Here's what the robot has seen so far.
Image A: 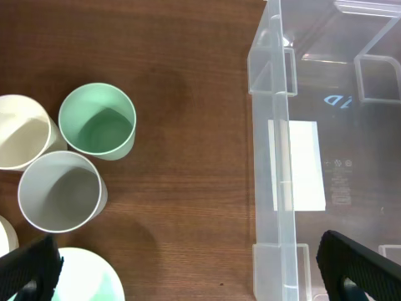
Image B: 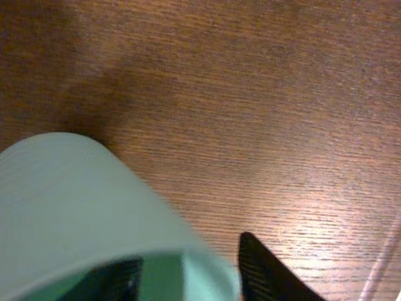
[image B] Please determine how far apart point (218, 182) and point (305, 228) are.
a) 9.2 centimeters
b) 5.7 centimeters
b)
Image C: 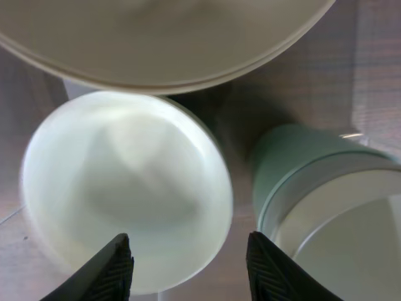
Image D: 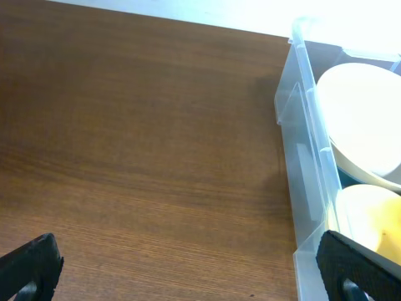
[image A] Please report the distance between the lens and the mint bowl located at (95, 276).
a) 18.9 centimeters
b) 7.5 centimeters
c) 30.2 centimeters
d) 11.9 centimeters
c)
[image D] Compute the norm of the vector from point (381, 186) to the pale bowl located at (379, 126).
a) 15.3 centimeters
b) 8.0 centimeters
a)
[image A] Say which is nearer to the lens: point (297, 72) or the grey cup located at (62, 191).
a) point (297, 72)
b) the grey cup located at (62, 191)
b)
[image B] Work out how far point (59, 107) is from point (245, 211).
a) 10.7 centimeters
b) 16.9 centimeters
a)
